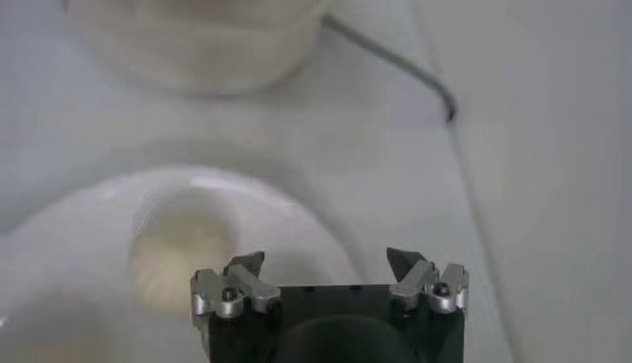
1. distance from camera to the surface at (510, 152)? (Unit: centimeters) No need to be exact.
Roughly 43 centimeters from the viewpoint.
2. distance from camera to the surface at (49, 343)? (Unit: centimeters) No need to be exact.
It's about 24 centimeters away.
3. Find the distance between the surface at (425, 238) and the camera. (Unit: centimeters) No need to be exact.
Approximately 36 centimeters.
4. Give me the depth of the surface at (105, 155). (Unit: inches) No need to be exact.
It's 12 inches away.
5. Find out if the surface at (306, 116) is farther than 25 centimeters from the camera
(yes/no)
Yes.
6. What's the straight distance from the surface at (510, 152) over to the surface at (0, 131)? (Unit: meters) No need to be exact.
I get 0.55 meters.
